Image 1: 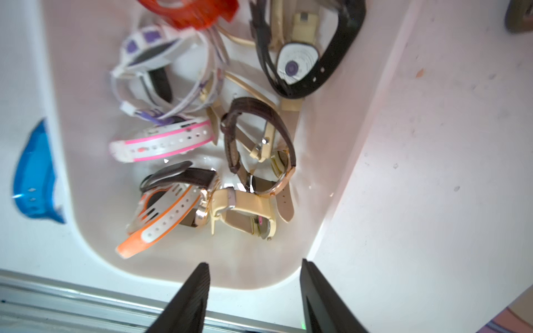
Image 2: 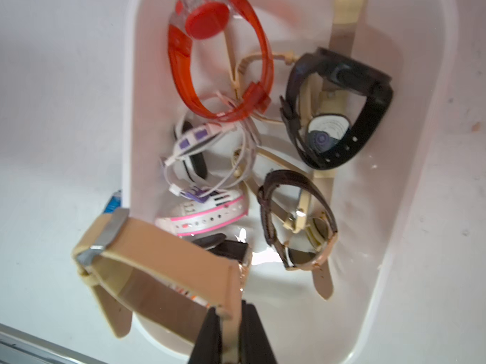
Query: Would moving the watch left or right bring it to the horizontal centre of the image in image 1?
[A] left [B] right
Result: [B]
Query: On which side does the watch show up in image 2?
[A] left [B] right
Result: [B]
